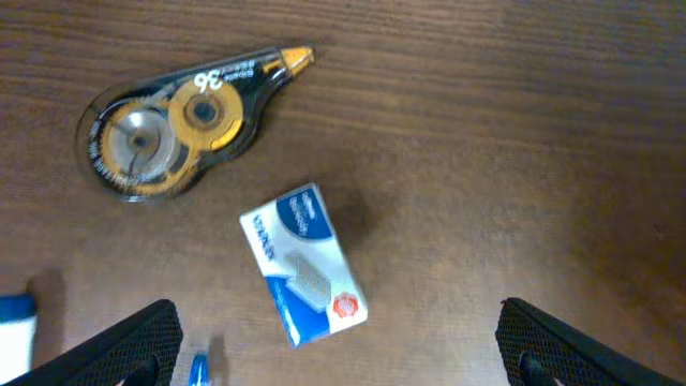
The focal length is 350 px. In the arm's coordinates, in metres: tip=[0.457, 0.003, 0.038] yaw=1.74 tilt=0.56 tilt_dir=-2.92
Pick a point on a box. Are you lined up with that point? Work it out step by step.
Box: pixel (317, 296)
Where the gripper would land: (343, 297)
Error right in the picture ≈ -0.009 m
Error up in the picture ≈ 0.001 m
Picture right, in the arm's axes = (cos(yaw), sin(yaw)) = (cos(1.74), sin(1.74)) = (-0.168, 0.986)
Picture up, in the arm's axes = (-sin(yaw), cos(yaw)) = (-0.986, -0.168)
Move = error right × picture right + error up × picture up = -0.009 × (-0.168, 0.986) + 0.001 × (-0.986, -0.168) = (0.001, -0.009) m
Target = tip + move = (0.457, 0.003) + (0.001, -0.009) = (0.458, -0.006) m
Distance to move = √(0.001² + (-0.009)²) = 0.009 m
Lined up (within 0.02 m)? 0.009 < 0.02, so yes
